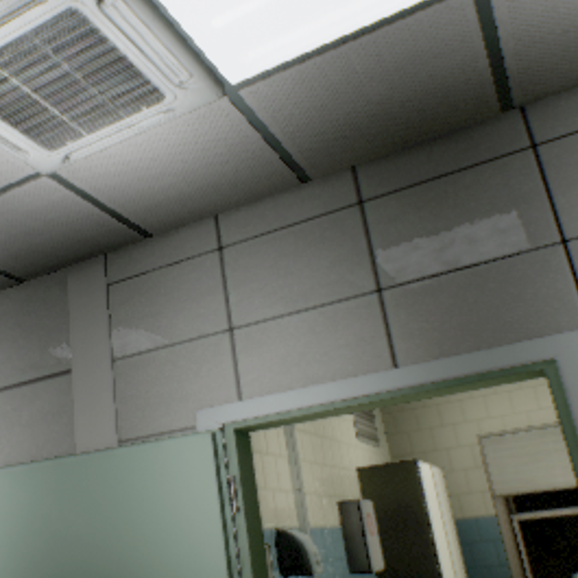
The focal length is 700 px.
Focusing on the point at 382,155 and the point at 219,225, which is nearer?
the point at 382,155

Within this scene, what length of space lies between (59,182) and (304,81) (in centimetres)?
131

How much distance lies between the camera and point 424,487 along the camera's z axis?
6.62 metres

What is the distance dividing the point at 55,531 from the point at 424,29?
3028 millimetres

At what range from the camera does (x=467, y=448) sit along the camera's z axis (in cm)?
807

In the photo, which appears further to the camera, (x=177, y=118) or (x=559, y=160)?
(x=559, y=160)

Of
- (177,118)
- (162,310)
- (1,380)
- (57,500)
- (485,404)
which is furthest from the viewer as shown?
(485,404)

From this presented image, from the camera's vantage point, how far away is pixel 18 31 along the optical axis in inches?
92.4

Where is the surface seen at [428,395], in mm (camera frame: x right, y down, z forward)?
(624, 510, 3469)

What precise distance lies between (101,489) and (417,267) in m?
2.00

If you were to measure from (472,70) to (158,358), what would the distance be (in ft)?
7.01

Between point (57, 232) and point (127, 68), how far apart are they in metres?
1.51

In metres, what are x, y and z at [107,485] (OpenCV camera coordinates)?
(-0.99, 1.06, 3.62)

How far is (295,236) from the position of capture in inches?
151

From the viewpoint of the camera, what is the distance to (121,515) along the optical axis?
3.55 metres

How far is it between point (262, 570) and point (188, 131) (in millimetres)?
2186

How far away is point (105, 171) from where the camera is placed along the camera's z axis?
3382 mm

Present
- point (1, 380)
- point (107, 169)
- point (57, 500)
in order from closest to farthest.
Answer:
point (107, 169), point (57, 500), point (1, 380)

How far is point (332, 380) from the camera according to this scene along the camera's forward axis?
353 centimetres

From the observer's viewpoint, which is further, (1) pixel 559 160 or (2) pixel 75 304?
(2) pixel 75 304

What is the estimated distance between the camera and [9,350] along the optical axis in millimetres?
4360

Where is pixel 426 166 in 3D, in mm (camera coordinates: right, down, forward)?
(642, -602, 3672)

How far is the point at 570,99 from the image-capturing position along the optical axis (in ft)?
11.5
